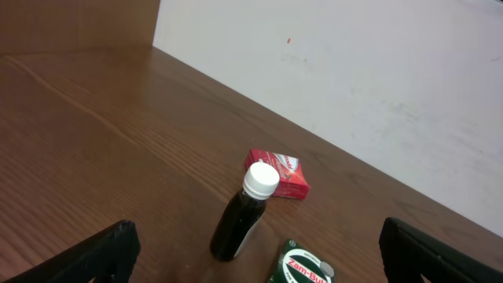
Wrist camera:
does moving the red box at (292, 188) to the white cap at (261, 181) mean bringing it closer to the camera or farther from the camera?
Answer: Closer
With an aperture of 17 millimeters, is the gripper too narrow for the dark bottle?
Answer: Yes
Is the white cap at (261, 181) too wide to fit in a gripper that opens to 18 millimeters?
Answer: Yes
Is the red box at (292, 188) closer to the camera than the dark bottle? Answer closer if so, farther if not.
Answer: Farther
